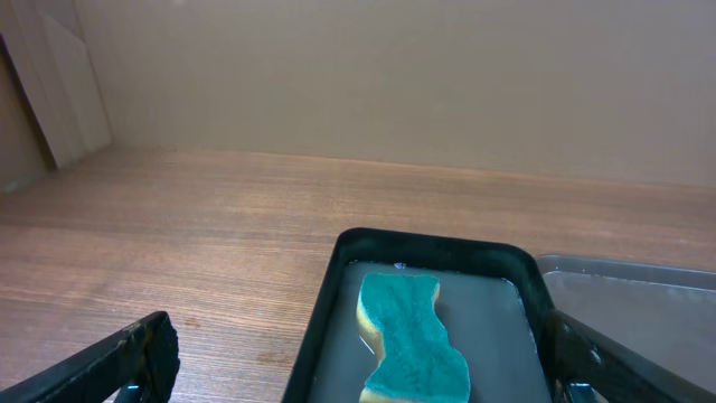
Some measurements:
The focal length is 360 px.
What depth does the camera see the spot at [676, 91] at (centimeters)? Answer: 51.1 centimeters
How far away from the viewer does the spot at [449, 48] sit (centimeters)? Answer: 52.0 centimeters
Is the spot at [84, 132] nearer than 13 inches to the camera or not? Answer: No
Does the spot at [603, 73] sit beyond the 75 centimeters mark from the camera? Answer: No
